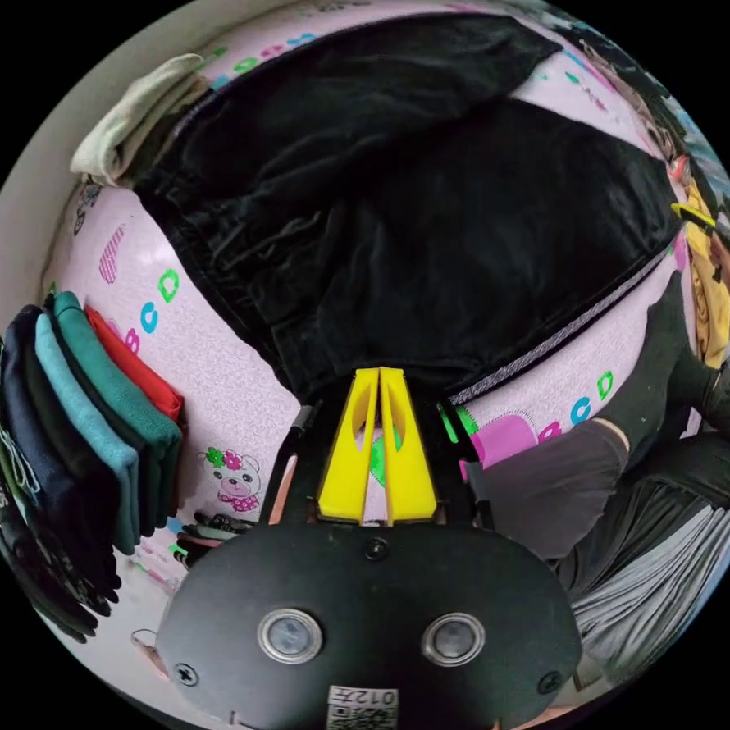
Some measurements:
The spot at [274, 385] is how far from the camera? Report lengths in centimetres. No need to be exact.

Maybe 29 centimetres.

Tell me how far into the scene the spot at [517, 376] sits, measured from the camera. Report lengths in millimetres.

Its depth is about 251 millimetres.

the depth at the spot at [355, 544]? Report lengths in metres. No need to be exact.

Looks like 0.05 metres.

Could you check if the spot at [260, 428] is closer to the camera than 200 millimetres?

No.

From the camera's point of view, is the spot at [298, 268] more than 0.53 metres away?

No.

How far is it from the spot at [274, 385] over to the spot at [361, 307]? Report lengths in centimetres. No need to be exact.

Straight line: 15 centimetres.

